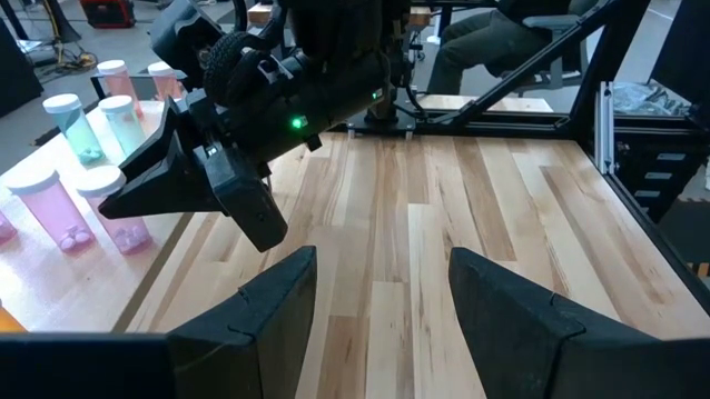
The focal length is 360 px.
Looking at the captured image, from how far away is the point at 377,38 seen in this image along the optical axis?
23.0 centimetres

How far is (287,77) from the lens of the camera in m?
0.231

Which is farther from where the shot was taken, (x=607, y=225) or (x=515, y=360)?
(x=607, y=225)

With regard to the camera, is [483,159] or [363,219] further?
[483,159]

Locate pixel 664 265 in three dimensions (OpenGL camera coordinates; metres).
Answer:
(0.385, -0.082, -0.440)

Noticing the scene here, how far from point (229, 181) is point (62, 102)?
247mm

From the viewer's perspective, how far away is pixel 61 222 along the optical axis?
25.2cm

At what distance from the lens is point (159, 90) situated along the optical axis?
1.334 ft

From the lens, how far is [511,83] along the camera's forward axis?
2.033 feet

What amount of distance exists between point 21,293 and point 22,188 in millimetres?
72

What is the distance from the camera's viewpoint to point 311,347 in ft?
1.189

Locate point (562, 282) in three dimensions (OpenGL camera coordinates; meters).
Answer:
(0.245, -0.099, -0.420)

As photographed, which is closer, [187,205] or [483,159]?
[187,205]

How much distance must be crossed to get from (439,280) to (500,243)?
109 millimetres

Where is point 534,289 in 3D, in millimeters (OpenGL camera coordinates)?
(38, -19, -76)

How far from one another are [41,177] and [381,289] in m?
0.320

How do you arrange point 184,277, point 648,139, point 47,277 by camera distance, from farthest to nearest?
point 648,139
point 184,277
point 47,277

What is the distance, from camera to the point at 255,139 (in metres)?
0.246

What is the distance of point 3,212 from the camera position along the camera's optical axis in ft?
0.983

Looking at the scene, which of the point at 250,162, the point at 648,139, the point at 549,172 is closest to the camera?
the point at 250,162

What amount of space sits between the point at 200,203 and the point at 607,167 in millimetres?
630

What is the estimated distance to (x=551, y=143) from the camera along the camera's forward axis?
0.670m

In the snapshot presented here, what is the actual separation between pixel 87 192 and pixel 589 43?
0.736 metres
